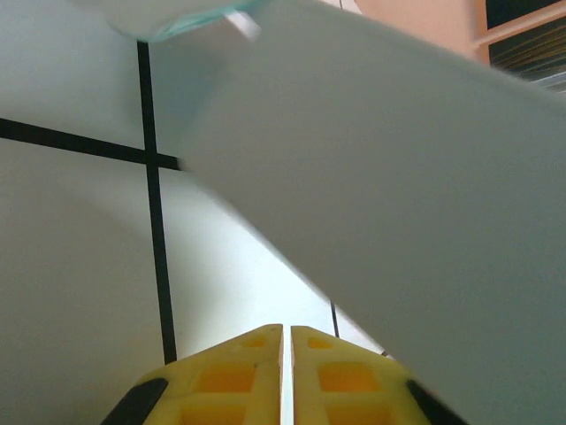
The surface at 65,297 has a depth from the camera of 7.1 cm.
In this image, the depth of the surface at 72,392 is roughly 6.9 cm.
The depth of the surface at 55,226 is 7.2 cm.
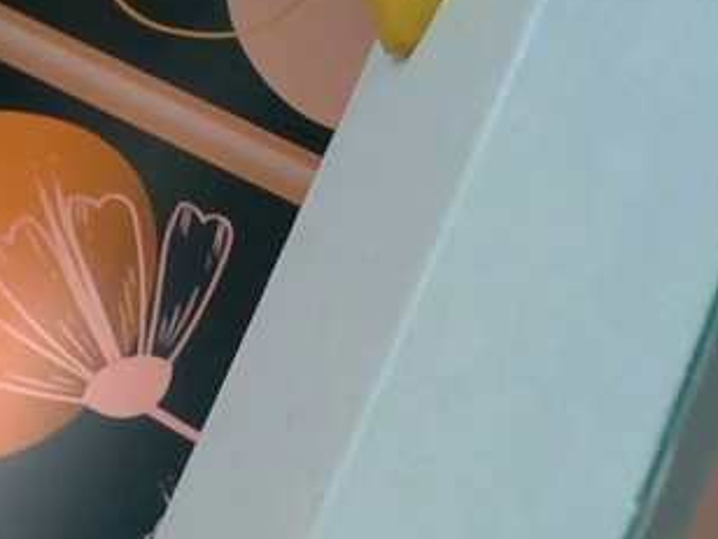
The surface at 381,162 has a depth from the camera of 13.3 cm.
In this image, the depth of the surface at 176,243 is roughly 62.5 cm.
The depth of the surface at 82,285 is 60.3 cm.
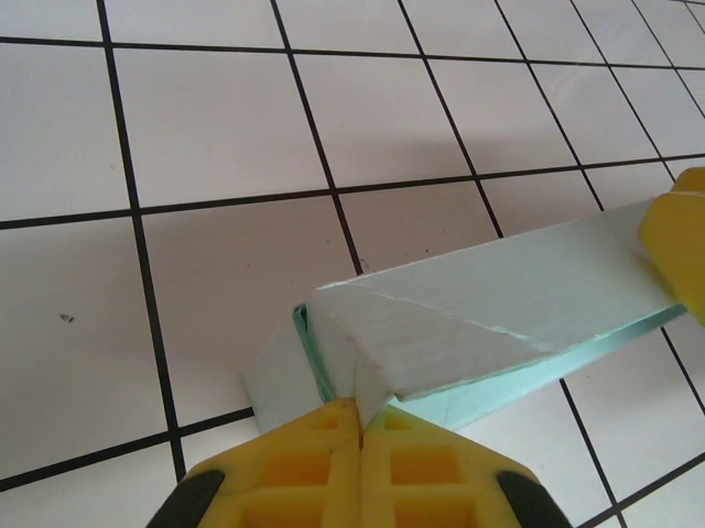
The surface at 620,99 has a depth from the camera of 37.4 cm.
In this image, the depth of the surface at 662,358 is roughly 27.6 cm.
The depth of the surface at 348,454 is 6.9 cm.
